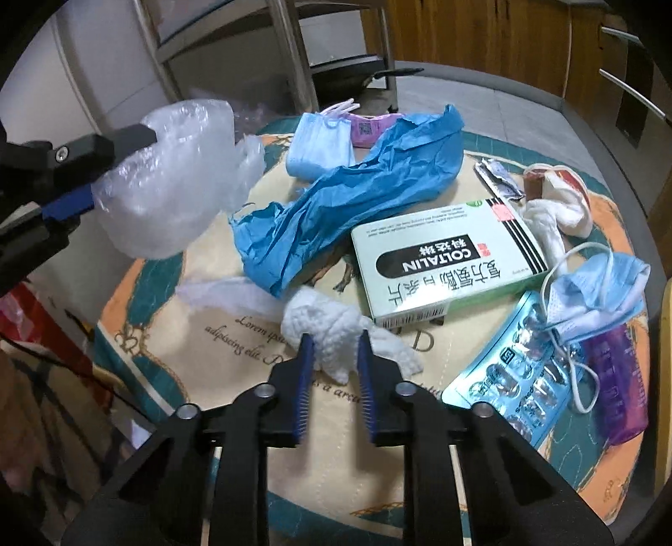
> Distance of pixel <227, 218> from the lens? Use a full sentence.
Seen from the camera, pixel <227, 218> lies at a depth of 22.8 cm.
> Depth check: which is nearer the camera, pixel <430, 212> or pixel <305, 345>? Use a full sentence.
In this photo, of pixel <430, 212> and pixel <305, 345>, the one closer to the camera is pixel <305, 345>.
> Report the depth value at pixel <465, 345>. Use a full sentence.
The photo places pixel <465, 345> at a depth of 13.2 cm.
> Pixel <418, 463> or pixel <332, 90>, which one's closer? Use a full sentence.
Out of pixel <332, 90> and pixel <418, 463>, closest to the camera is pixel <418, 463>.
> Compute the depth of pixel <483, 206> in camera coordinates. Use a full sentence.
The camera is separated from pixel <483, 206> by 16.2 cm.
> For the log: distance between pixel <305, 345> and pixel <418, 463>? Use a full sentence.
The distance of pixel <305, 345> from pixel <418, 463> is about 7.2 cm.
